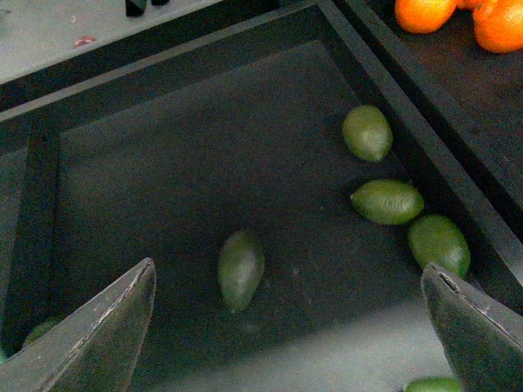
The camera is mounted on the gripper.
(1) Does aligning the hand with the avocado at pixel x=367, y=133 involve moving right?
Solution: yes
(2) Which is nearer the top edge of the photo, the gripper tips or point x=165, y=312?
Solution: the gripper tips
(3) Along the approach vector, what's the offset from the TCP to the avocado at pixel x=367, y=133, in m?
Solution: ~0.343 metres
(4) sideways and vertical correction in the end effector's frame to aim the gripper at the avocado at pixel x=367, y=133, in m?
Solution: right 0.131 metres, then down 0.070 metres
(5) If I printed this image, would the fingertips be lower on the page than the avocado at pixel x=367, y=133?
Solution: yes
